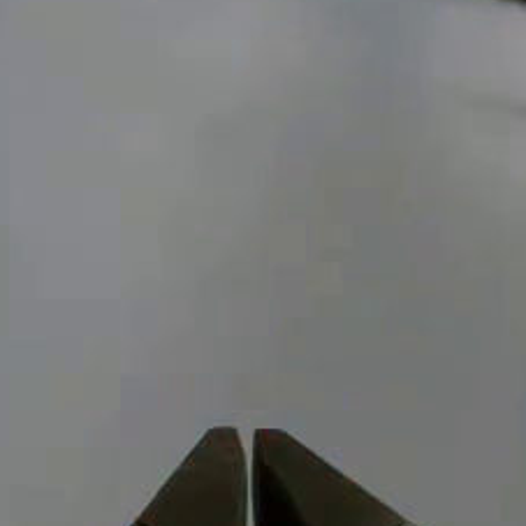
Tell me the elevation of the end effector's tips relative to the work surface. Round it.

6 inches

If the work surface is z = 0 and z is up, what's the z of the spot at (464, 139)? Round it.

0 inches

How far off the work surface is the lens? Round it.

10 inches

